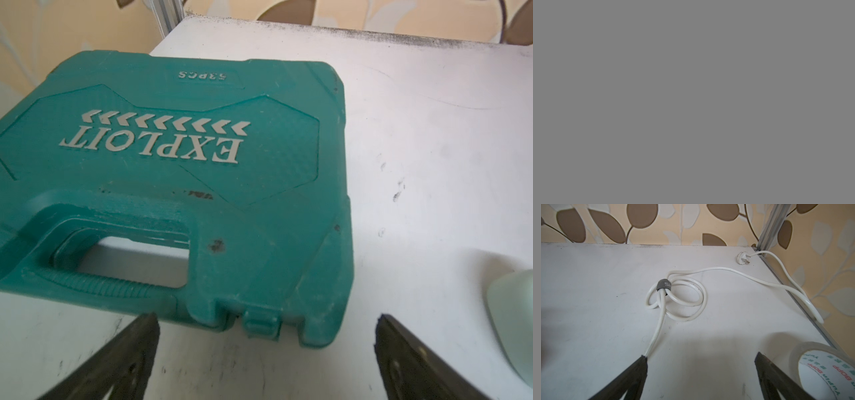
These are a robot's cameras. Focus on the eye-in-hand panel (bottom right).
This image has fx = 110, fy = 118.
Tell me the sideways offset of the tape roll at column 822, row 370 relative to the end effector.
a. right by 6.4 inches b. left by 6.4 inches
a
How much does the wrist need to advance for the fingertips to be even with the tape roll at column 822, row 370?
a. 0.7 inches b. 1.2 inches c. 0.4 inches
b
